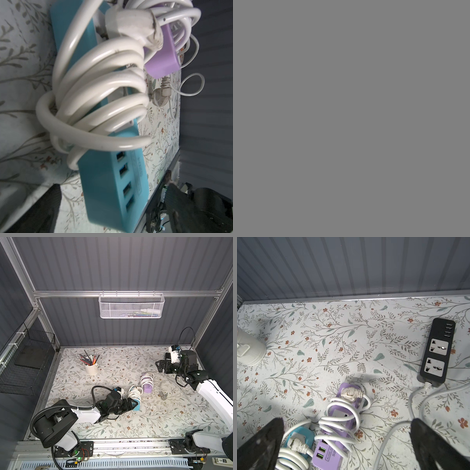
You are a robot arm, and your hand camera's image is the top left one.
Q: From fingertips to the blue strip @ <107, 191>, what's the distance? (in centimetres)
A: 1.6
